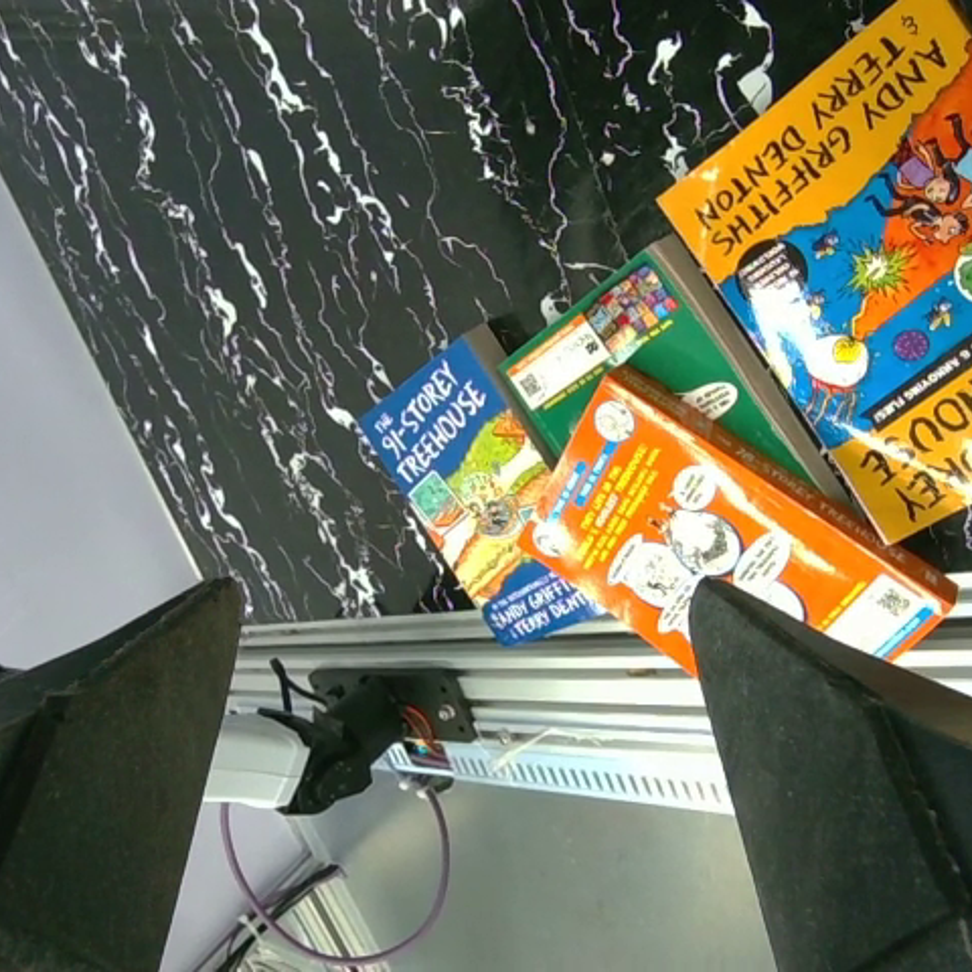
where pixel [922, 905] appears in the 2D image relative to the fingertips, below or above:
Below.
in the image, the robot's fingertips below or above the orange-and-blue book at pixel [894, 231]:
Below.
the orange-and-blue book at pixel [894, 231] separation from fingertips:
28.8 cm.
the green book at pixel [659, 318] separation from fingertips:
29.1 cm.
